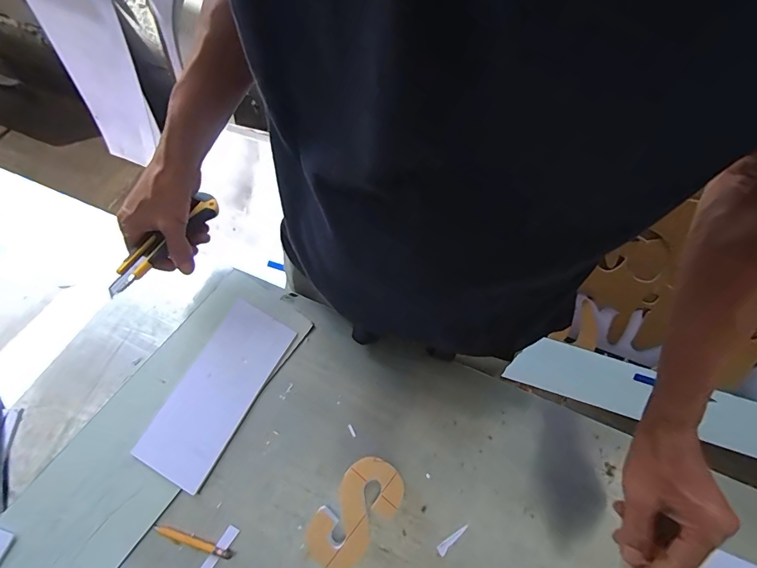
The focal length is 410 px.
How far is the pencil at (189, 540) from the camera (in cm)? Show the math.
Edges: (154, 527), (233, 555)
True size parallel to the image plane ≈ 8.9 cm
Size in pixels = √((233 - 154)² + (555 - 527)²) = 84 px
Depth = focal length × true size / size in pixels = 410 × 8.9 / 84 = 43.4 cm
